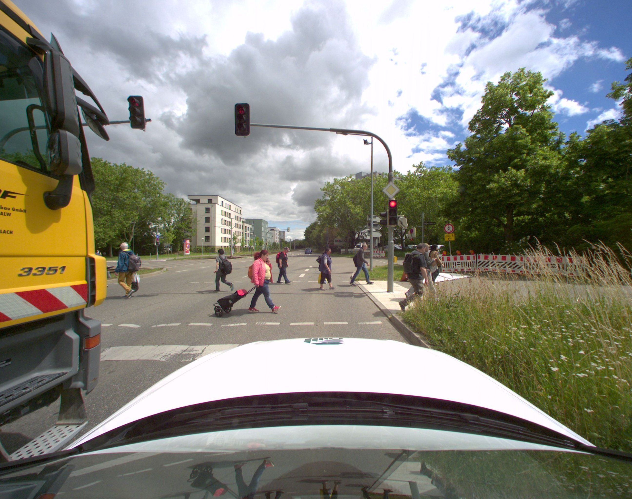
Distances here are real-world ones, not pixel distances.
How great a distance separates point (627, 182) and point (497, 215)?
5874 millimetres

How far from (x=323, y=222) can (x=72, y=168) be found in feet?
135

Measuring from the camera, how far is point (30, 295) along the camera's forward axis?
1.40m

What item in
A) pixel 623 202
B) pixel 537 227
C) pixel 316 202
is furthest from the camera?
pixel 316 202

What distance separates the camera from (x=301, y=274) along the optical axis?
13.8 meters

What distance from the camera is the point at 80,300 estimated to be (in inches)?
64.7

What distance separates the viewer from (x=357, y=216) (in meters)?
39.3

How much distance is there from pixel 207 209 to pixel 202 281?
68095 millimetres

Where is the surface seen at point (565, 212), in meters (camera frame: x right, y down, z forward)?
(14.85, -2.15, 14.32)

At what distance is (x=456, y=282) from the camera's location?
10146 mm

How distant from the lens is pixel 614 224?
10113 millimetres

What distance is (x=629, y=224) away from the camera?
981 cm

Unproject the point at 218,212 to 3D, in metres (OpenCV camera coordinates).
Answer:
(-31.68, -10.83, 73.23)

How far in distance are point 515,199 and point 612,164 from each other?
4214mm

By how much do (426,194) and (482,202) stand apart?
15238mm

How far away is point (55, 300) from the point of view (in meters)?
1.52

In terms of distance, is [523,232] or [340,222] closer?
[523,232]

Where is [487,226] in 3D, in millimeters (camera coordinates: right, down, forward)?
(11741, -1494, 16581)

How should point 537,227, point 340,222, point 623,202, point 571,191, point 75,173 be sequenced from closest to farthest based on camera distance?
point 75,173 < point 623,202 < point 571,191 < point 537,227 < point 340,222

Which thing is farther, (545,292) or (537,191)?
(537,191)

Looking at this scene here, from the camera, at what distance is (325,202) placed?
1735 inches

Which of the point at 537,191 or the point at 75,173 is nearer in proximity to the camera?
the point at 75,173

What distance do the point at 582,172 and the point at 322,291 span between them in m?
13.7
